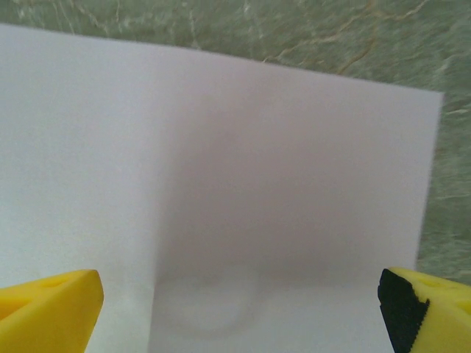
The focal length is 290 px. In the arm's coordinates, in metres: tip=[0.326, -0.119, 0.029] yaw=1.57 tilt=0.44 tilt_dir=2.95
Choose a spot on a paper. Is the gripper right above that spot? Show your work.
Paper: at (164, 168)
Spot straight below the gripper: (231, 264)
Gap right in the image: about -0.025 m
Gap up in the image: about 0.038 m
Image right, in the arm's axes = (cos(yaw), sin(yaw)) = (cos(1.57), sin(1.57)) = (0.001, 1.000)
Image up, in the arm's axes = (-sin(yaw), cos(yaw)) = (-1.000, 0.001)
Move = gap right * image right + gap up * image up = -0.025 * (0.001, 1.000) + 0.038 * (-1.000, 0.001) = (-0.038, -0.025) m
Target = tip + move = (0.326, -0.119) + (-0.038, -0.025) = (0.288, -0.144) m
Distance to move = sqrt((-0.038)^2 + (-0.025)^2) = 0.045 m
Lined up (within 0.02 m)? 0.045 >= 0.02, so no
